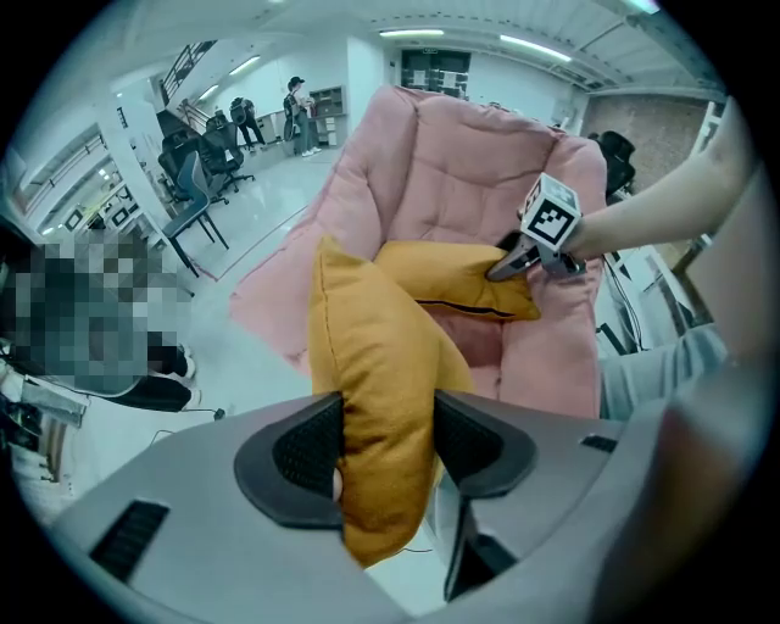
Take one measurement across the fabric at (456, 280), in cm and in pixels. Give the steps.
Real size ≈ 13.5 cm
Edges: (455, 310), (459, 244)
Apparent size = √((459 - 455)² + (310 - 244)²) = 66 px
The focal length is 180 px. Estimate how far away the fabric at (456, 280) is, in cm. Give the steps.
Distance from the camera = focal length · real size / apparent size = 180 · 13.5 / 66 = 36.8 cm
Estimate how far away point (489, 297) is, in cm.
33.3
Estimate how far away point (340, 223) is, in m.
0.360
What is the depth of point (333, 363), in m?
0.089
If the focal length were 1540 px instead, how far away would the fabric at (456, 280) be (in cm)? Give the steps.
Distance from the camera = focal length · real size / apparent size = 1540 · 13.5 / 66 = 315.0 cm
